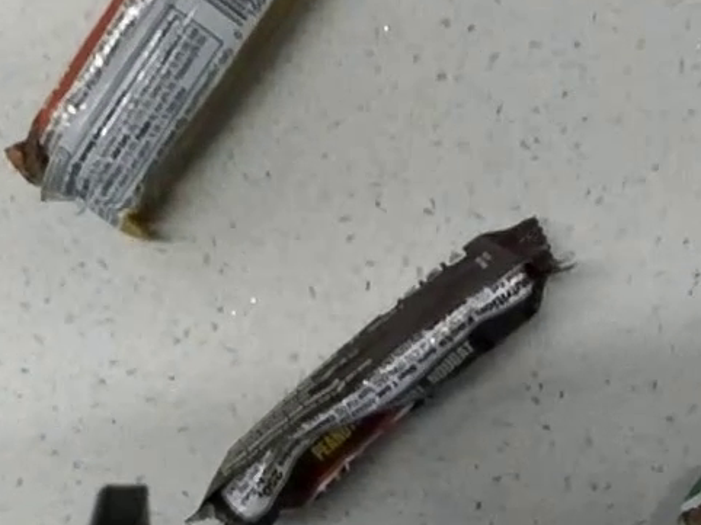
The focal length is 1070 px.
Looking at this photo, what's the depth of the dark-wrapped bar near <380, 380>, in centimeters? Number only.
32.0
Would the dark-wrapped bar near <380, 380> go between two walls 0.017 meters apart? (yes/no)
No.
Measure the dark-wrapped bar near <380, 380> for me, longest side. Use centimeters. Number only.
13.5
